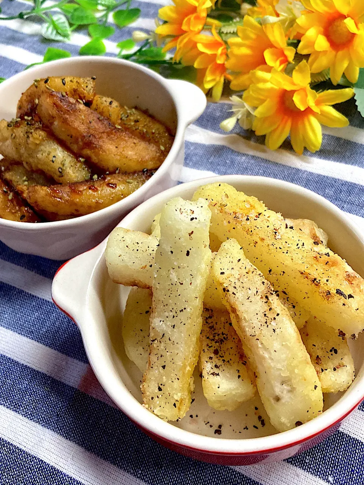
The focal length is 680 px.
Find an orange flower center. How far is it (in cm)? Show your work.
Pixel: (339, 32)
Endpoints: (336, 19), (342, 45)
Size in pixels = sqrt((342 - 336)**2 + (45 - 19)**2) = 27 px
Physical size ~ 1.4 cm
Depth = focal length * physical size / size in pixels = 680 * 1.4 / 27 = 35.3 cm
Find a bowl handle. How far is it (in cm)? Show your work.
Pixel: (74, 282)
Endpoints: (63, 311), (101, 242)
Size in pixels = sqrt((101 - 63)**2 + (311 - 242)**2) = 79 px
Physical size ~ 3.2 cm
Depth = focal length * physical size / size in pixels = 680 * 3.2 / 79 = 27.5 cm
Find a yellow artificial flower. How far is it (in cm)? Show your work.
Pixel: (294, 109)
Endpoints: (242, 98), (347, 121)
Size in pixels = sqrt((347 - 242)**2 + (121 - 98)**2) = 107 px
Physical size ~ 5.8 cm
Depth = focal length * physical size / size in pixels = 680 * 5.8 / 107 = 36.9 cm
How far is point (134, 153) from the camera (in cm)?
33.1
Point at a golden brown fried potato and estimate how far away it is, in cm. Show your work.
Pixel: (267, 340)
Endpoints: (223, 243), (305, 422)
Size in pixels = sqrt((305 - 223)**2 + (422 - 243)**2) = 197 px
Physical size ~ 7.0 cm
Depth = focal length * physical size / size in pixels = 680 * 7.0 / 197 = 24.2 cm
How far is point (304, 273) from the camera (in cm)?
25.3
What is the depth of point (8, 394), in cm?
30.2
